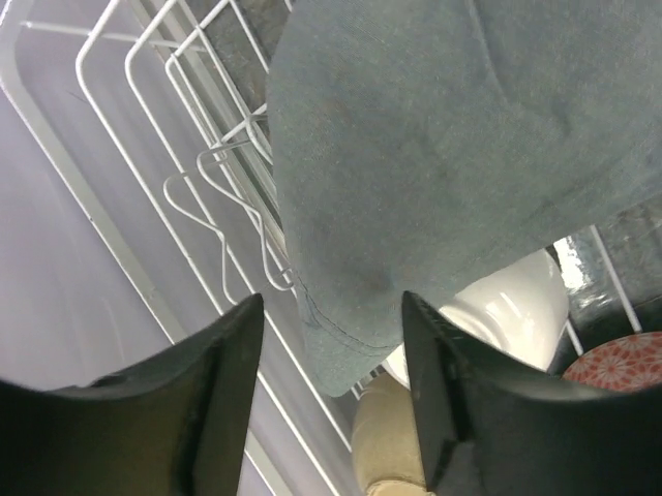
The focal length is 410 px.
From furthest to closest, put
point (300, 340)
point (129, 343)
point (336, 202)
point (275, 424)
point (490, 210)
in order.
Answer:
point (300, 340)
point (275, 424)
point (129, 343)
point (336, 202)
point (490, 210)

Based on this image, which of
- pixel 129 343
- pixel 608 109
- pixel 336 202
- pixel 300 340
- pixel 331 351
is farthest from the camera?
pixel 300 340

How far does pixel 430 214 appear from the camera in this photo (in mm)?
144

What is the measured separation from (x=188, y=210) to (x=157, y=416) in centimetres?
21.9

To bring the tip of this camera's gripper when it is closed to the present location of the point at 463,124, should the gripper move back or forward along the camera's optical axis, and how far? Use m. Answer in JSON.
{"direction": "back", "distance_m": 0.024}

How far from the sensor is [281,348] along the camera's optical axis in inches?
11.20

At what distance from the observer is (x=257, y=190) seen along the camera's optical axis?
0.895 feet

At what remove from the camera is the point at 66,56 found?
0.770 ft

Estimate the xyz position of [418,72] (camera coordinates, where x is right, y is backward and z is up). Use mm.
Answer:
(26, -128, 56)

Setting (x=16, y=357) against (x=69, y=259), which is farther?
(x=69, y=259)

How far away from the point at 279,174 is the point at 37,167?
13.8 centimetres

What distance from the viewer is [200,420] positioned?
80mm

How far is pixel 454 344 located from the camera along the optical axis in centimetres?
9.5

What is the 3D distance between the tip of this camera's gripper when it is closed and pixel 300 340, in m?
0.154

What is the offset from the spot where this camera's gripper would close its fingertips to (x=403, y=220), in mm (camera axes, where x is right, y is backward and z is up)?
(26, -1, 29)

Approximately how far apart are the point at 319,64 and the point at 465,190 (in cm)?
7.0

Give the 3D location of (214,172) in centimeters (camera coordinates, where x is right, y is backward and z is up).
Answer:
(-8.2, -27.1, 5.2)

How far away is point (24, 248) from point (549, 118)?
0.739 feet

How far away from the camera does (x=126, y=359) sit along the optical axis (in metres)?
0.210

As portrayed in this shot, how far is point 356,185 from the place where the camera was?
0.155 m

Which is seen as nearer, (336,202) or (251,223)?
(336,202)

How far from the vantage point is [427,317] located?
115mm

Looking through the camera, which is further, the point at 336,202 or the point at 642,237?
the point at 642,237

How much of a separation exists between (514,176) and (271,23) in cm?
17.6

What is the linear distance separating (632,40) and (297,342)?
249mm

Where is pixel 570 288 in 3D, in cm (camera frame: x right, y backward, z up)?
(12.7, -21.8, -2.1)

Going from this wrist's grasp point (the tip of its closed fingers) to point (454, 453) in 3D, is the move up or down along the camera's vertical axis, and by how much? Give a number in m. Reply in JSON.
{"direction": "down", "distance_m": 0.024}
